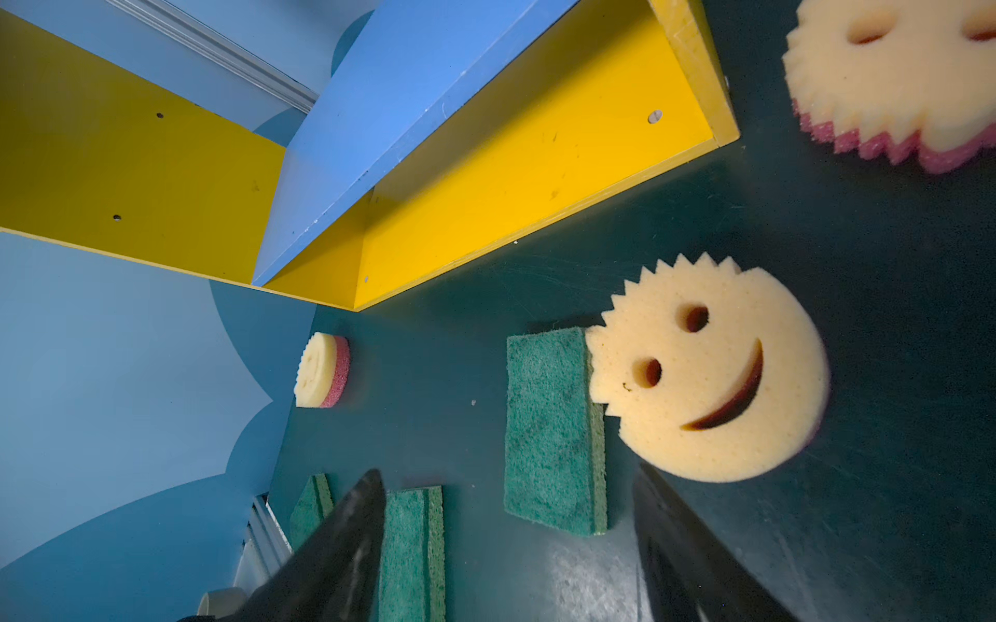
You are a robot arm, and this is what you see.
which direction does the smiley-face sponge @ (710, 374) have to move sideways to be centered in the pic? left
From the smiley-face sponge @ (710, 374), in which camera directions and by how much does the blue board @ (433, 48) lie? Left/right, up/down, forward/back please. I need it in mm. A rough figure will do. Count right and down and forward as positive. -138, -173, +51
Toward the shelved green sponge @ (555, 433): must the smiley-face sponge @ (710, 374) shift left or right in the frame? left
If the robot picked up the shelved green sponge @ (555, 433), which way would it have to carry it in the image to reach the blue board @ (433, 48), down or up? up
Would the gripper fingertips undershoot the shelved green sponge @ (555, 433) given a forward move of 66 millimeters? Yes.
